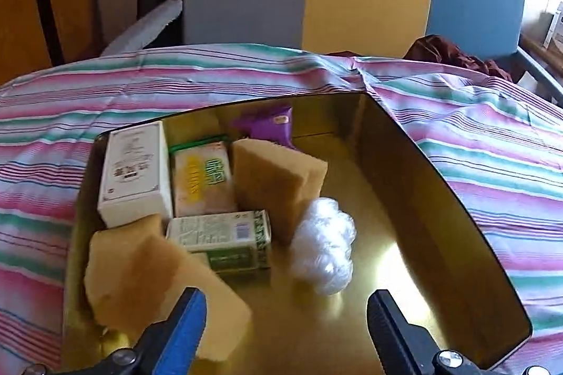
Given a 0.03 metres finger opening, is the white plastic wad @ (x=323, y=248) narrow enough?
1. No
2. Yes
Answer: 1.
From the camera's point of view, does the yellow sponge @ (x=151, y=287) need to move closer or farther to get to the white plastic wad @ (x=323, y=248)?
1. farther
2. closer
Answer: 1.
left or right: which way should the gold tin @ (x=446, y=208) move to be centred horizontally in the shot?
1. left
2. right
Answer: 1.
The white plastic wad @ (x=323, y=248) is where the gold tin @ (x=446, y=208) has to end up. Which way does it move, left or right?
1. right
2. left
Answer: 2.
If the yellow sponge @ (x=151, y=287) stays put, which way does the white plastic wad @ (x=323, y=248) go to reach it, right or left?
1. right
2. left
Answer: 2.
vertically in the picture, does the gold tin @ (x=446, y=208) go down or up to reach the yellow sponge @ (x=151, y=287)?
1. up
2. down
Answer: 2.
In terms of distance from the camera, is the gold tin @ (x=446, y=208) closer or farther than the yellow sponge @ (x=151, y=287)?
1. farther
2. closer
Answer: 1.
